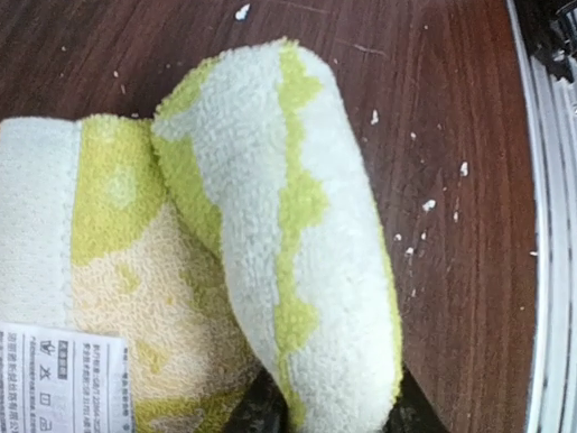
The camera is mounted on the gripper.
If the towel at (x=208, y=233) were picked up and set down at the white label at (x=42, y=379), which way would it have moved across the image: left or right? left
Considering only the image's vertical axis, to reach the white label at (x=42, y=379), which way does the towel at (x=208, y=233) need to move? down
